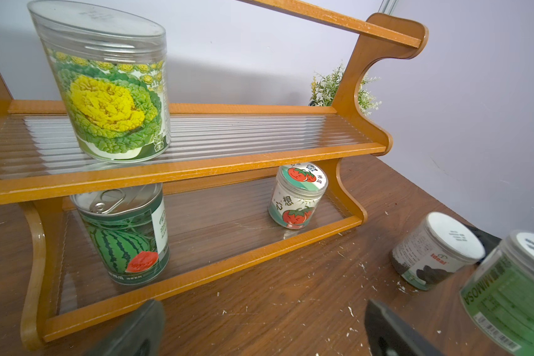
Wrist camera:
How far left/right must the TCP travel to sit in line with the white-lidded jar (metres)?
right by 0.267
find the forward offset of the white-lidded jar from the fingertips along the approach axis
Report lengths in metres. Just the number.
0.179
